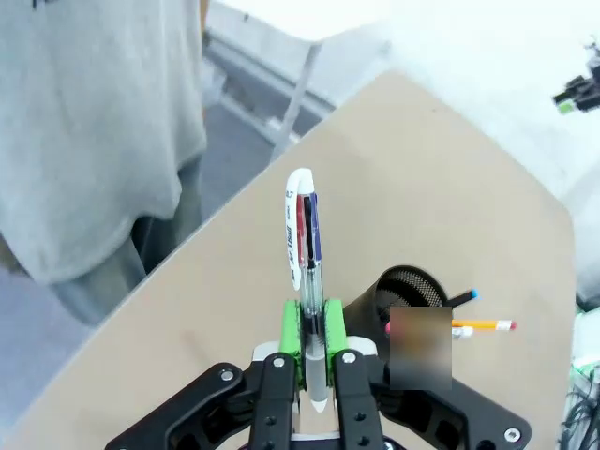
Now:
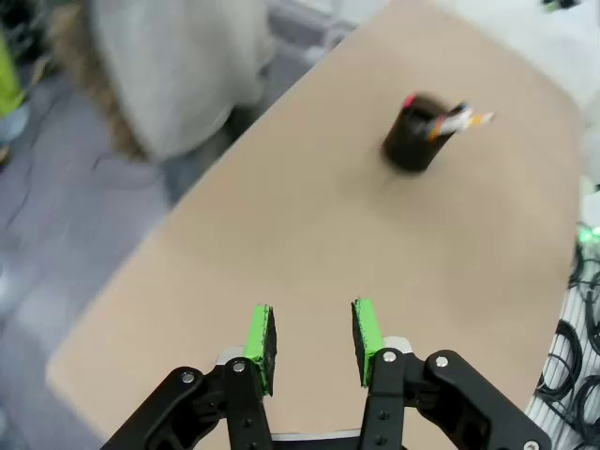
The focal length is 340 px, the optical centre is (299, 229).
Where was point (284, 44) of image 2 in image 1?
[242, 111]
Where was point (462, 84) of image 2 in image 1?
[452, 210]
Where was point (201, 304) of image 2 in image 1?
out of view
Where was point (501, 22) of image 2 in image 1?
[479, 102]
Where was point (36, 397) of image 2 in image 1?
out of view
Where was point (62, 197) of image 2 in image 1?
out of view
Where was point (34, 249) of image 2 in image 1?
out of view
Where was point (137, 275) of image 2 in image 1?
out of view
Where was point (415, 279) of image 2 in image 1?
out of view
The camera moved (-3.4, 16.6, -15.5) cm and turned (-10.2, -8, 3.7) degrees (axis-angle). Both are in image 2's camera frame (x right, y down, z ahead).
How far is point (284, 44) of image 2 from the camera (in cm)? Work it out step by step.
Same point in image 1: (242, 111)
Lens distortion: too large to triangulate
Depth by eye ≈ 187.4 cm
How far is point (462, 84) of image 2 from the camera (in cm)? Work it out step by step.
Same point in image 1: (452, 210)
Lens distortion: too large to triangulate
Depth by eye ≈ 60.2 cm
